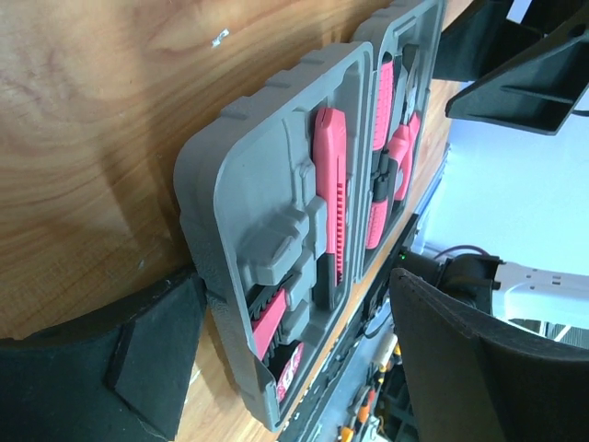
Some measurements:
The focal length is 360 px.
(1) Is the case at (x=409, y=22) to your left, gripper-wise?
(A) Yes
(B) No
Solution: (B)
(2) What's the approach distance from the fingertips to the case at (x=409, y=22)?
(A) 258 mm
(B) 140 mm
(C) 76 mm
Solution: (B)
